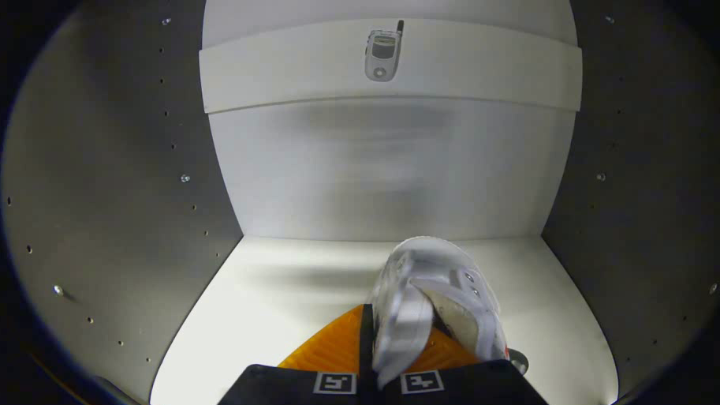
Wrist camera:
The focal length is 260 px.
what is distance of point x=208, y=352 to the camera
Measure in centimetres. approximately 13.5 centimetres
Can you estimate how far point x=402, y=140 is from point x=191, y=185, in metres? approximately 0.187 metres
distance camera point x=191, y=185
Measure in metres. approximately 0.193 metres
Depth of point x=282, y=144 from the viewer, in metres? approximately 0.210 metres
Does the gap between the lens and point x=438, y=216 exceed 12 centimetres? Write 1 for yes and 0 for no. 1
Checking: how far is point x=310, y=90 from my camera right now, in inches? approximately 7.1 inches
